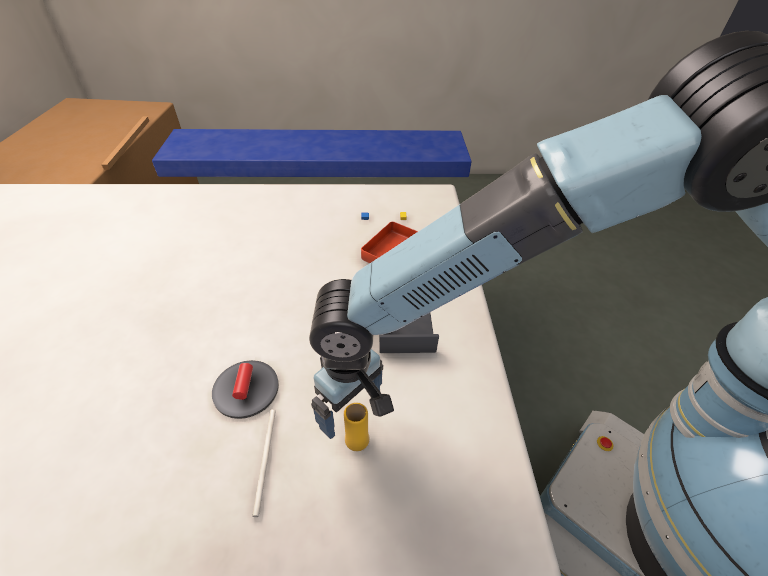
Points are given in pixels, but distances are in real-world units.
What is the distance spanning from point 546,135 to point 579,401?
1726 mm

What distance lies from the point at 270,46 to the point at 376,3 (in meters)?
0.590

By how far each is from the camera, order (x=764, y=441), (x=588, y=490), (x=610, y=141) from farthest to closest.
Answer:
(x=588, y=490), (x=764, y=441), (x=610, y=141)

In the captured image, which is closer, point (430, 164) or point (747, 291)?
point (430, 164)

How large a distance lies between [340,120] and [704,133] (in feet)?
7.949

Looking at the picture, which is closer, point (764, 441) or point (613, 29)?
point (764, 441)

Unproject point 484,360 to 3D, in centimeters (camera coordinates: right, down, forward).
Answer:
(20.9, 15.0, 88.9)

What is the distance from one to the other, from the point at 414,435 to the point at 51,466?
0.615 metres

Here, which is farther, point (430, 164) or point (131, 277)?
point (430, 164)

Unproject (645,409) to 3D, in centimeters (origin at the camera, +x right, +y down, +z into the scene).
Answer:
(98.9, 46.0, 162.0)

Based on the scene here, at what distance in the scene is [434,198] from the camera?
1311 mm

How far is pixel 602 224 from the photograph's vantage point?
40.0 cm

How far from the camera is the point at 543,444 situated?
1.514 metres

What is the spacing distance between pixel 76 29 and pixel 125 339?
7.049 ft

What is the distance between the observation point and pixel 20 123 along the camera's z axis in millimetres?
1938

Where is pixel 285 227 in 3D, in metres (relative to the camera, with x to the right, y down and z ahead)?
(-0.275, -0.169, 1.194)

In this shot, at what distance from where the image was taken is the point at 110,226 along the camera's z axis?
3.874ft

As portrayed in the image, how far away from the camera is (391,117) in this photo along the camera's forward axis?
253.8 cm

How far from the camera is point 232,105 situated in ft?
8.070

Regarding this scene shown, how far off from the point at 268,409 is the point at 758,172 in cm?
76.0

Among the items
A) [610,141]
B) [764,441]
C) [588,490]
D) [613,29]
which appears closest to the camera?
[610,141]

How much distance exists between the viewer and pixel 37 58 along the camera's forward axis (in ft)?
6.697

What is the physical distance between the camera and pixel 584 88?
2453 mm
